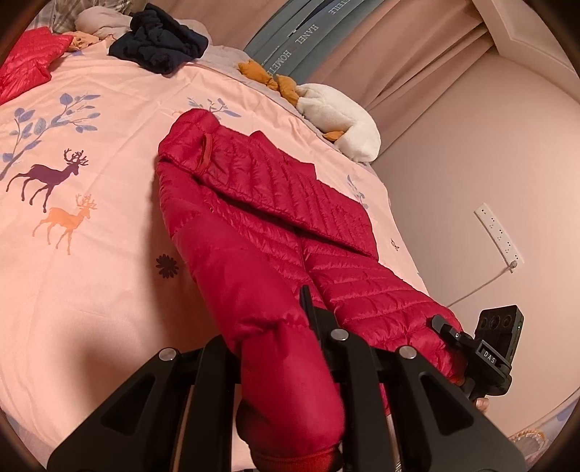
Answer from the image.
Judging from the image, how far is the point at 118,304 from the point at 431,183 in m? Format: JSON
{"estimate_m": 1.592}
At which pixel can you see a red jacket, and how far away, in m? Format: JSON
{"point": [260, 226], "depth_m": 0.257}
